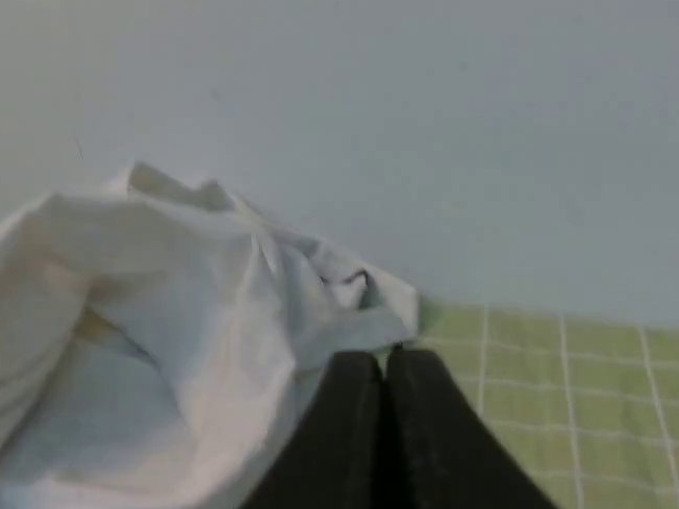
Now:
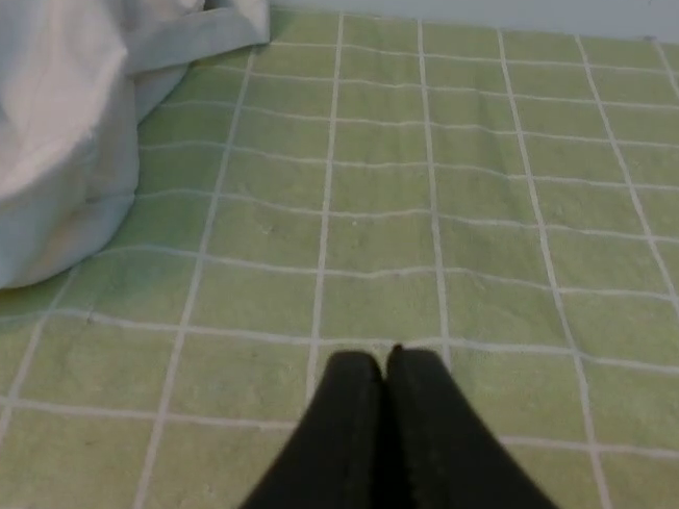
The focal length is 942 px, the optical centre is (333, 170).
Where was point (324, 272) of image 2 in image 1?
out of view
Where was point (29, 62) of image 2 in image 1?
[204, 364]
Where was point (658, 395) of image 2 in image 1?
out of view
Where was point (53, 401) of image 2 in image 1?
out of view
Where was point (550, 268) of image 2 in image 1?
out of view
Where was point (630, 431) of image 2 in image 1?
out of view
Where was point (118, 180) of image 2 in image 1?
hidden
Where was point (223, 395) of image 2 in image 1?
out of view
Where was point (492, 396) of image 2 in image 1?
out of view
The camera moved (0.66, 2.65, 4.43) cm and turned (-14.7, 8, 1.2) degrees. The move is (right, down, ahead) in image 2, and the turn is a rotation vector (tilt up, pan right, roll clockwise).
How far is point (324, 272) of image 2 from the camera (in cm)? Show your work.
In image 1: out of view, so can't triangulate
Estimated depth ~ 40.1 cm
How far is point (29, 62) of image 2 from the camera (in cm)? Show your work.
In image 1: (204, 364)
Lens distortion: small
Without the rotation = (204, 364) rotated by (14.7, -8, -1.2) degrees = (71, 125)
Disparity in y = 125 - 62 = 63 px
Pixels from centre = 125 - 170 = -45 px
Depth = (focal length * move down - pixels from centre * move ahead) / disparity = (942 * 2.65 - (-45) * 4.43) / 63 = (2496.3 - (-199.35)) / 63 = 2695.65 / 63 = 42.8 cm
